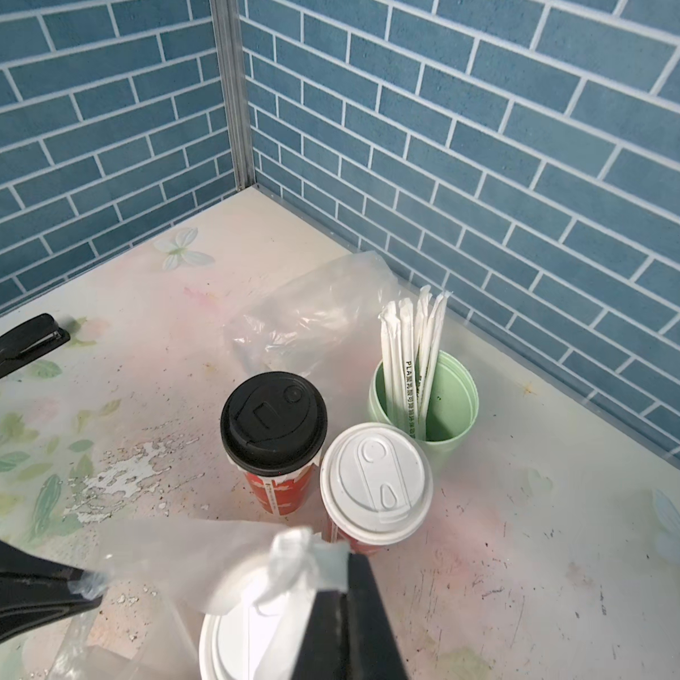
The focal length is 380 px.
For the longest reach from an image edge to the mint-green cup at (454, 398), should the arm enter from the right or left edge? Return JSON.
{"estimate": "left"}
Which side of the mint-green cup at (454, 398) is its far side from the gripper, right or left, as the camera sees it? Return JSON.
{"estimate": "right"}
